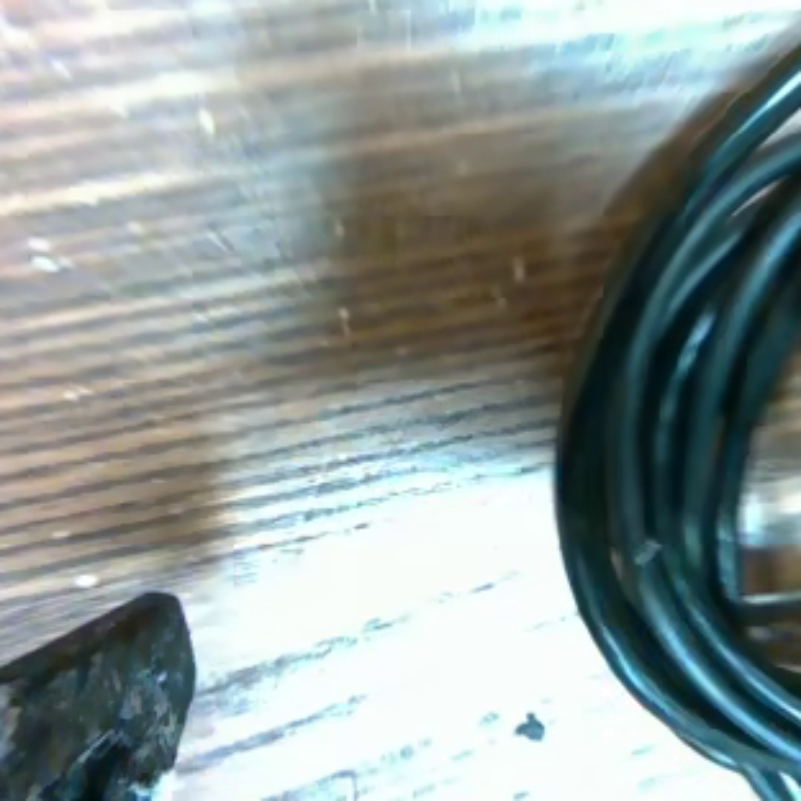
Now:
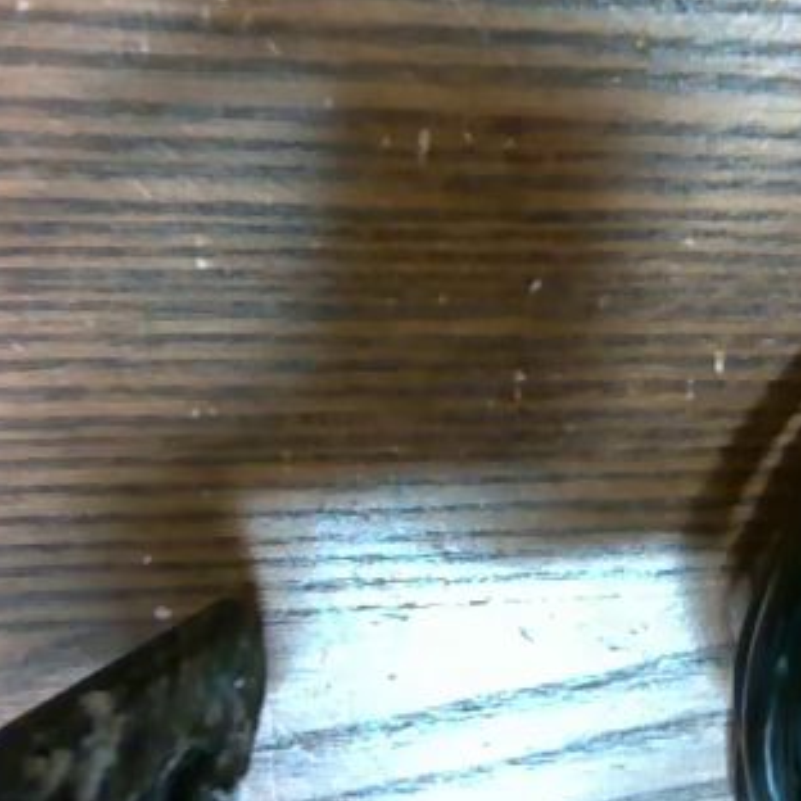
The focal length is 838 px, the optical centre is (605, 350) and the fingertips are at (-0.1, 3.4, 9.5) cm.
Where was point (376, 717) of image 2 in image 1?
[300, 648]
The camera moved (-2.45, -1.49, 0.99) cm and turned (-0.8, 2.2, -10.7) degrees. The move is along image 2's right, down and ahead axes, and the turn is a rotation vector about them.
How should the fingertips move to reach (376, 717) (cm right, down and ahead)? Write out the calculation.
Same point in image 1: (300, 648)
Lens distortion: small
Without the rotation = (300, 648) rotated by (0.8, -2.2, 10.7) degrees = (215, 574)
Shift in x = 215 - 376 = -161 px
Pixels from centre = 215 - 605 = -390 px
Depth = (focal length * move right - pixels from centre * move ahead) / shift = (838 * (-2.45) - (-390) * 0.99) / (-161) = (-2053.1 - (-386.1)) / (-161) = -1667 / (-161) = 10.4 cm
Right of the camera = (x - centre x) * depth / focal length = (376 - 605) * 10.4 / 838 = -2.8 cm
Down from the camera = (y - centre y) * depth / focal length = (717 - 350) * 10.4 / 838 = 4.6 cm
Offset = (right, down, depth) - fingertips = (-2.8, 4.6, 10.4) - (-0.1, 3.4, 9.5) = (-2.7, 1.2, 0.9) cm
Between the fingers? maybe
